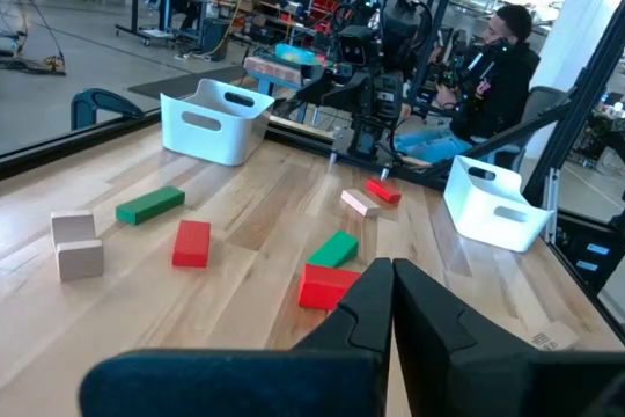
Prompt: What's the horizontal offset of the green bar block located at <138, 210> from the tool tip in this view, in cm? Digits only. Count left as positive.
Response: 24.8

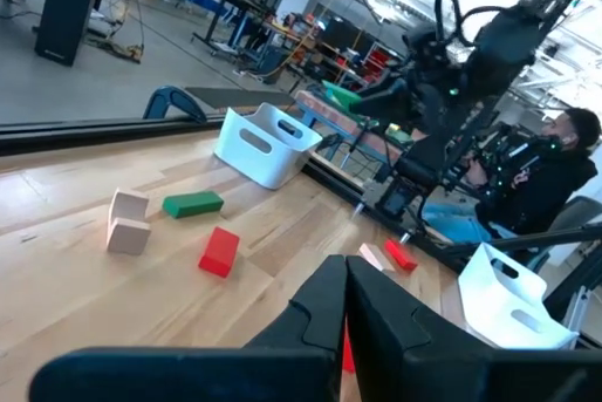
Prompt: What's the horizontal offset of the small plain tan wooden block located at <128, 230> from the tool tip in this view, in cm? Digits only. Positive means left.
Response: 17.5

